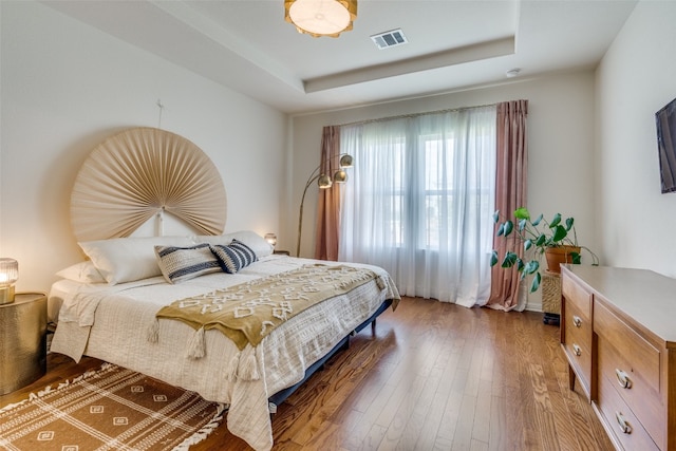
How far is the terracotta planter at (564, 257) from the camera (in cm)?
310.4
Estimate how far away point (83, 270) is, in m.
2.311
